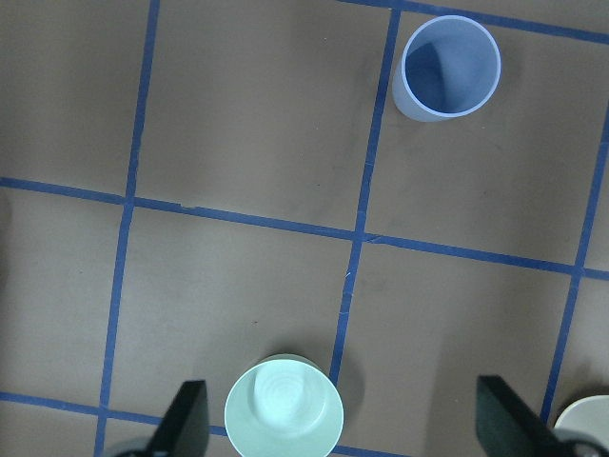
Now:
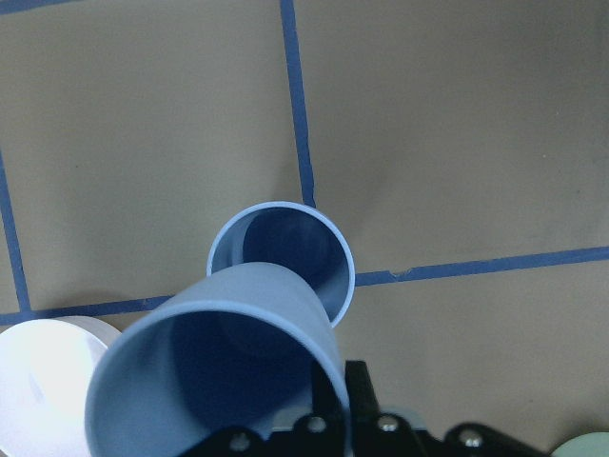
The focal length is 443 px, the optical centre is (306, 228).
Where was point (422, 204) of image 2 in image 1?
[214, 163]
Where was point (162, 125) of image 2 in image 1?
[47, 55]
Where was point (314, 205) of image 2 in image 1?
[140, 143]
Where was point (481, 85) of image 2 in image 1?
[272, 94]
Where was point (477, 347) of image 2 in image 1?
[227, 274]
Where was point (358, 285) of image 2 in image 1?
[155, 208]
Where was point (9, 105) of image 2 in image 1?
out of view
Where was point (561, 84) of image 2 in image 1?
[324, 109]
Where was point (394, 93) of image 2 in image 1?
[213, 82]
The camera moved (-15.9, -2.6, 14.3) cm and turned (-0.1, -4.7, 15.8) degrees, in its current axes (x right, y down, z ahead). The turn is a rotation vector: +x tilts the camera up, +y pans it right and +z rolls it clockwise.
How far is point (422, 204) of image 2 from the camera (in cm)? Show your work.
Same point in image 1: (214, 163)
Lens distortion: small
Corrected for the turn = (214, 163) rotated by (0.1, 4.7, -15.8) degrees = (237, 185)
Parallax in x = 237 − 422 = -185 px
Pixels from centre = 237 − 306 = -69 px
Depth = (focal length × move right − pixels from centre × move ahead) / parallax = (443 × (-15.9) − (-69) × 14.3) / (-185) = (-7043.7 − (-986.7)) / (-185) = -6057 / (-185) = 32.7 cm
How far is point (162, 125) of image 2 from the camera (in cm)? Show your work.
Same point in image 1: (47, 55)
Lens distortion: small
Corrected for the turn = (47, 55) rotated by (0.1, 4.7, -15.8) degrees = (58, 131)
Parallax in x = 58 − 162 = -104 px
Pixels from centre = 58 − 306 = -248 px
Depth = (focal length × move right − pixels from centre × move ahead) / parallax = (443 × (-15.9) − (-248) × 14.3) / (-104) = (-7043.7 − (-3546.4)) / (-104) = -3497.3 / (-104) = 33.6 cm
